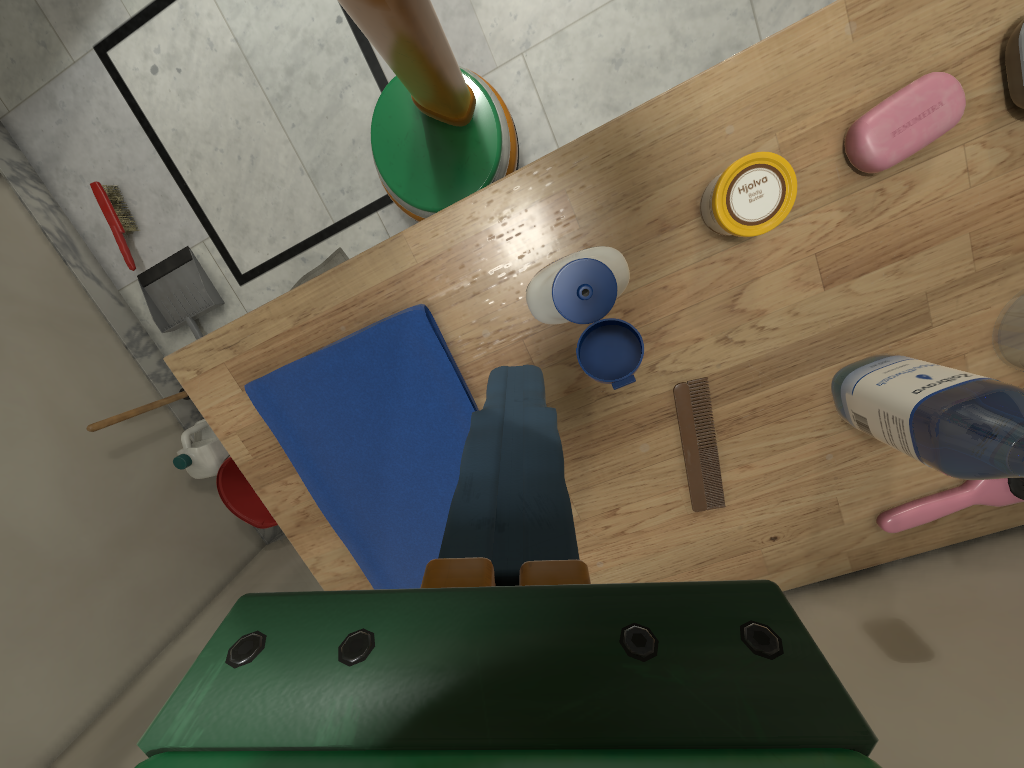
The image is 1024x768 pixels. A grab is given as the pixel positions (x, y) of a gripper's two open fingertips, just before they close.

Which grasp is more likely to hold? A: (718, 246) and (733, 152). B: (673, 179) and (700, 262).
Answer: A

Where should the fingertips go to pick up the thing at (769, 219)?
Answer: [[732, 150], [745, 246]]

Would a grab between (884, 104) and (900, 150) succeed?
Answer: No

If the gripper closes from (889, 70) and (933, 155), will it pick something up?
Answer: Yes

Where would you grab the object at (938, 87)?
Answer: [[876, 89], [908, 164]]

